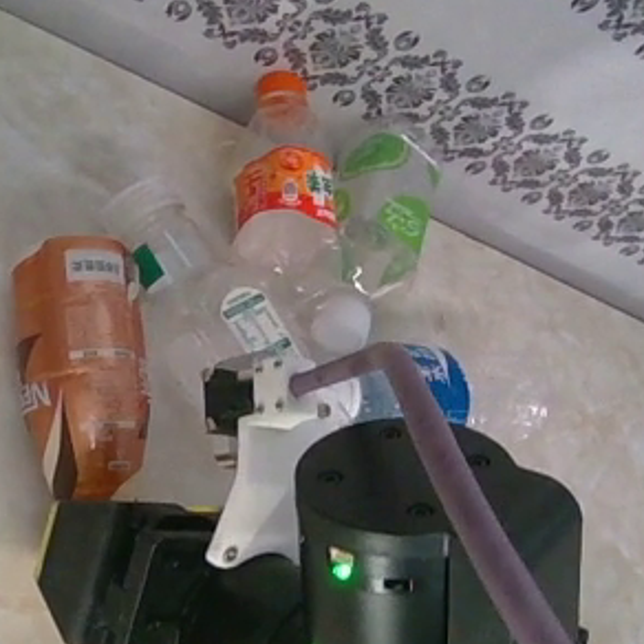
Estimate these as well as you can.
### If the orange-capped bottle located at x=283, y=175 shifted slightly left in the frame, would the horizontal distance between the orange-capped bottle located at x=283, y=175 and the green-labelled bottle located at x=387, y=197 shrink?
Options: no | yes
no

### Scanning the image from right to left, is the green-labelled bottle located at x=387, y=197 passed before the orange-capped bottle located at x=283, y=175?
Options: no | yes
yes

